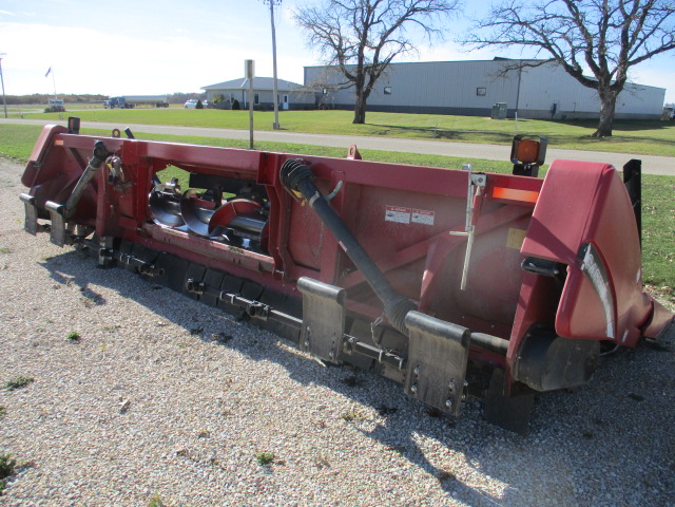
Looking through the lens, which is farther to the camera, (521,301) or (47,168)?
(47,168)

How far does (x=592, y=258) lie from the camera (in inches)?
96.5

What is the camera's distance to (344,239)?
10.6 feet

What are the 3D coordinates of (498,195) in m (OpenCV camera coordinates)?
(0.82, -0.29, 2.84)

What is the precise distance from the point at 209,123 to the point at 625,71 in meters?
22.1

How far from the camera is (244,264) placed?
422 cm

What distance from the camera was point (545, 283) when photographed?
8.70 ft

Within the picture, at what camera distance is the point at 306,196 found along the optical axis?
3.44 meters

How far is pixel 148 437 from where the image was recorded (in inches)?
112

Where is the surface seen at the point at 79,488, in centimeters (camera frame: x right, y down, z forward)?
(-115, 105, 248)

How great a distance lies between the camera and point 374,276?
3098 millimetres

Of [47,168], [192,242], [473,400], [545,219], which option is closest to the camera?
[545,219]

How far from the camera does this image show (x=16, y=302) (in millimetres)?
4637

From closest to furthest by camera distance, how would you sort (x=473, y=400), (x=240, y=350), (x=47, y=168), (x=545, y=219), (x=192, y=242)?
1. (x=545, y=219)
2. (x=473, y=400)
3. (x=240, y=350)
4. (x=192, y=242)
5. (x=47, y=168)

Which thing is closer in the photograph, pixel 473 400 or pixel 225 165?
pixel 473 400

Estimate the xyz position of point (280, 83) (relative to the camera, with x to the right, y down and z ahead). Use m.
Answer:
(-6.70, -19.74, 65.00)

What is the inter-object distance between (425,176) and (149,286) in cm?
300

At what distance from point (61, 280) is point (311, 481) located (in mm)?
3700

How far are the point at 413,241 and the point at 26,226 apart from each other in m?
4.45

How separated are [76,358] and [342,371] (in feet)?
5.76

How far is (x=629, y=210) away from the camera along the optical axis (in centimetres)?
276

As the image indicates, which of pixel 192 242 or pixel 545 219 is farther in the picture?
pixel 192 242

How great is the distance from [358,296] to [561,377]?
1.42 metres
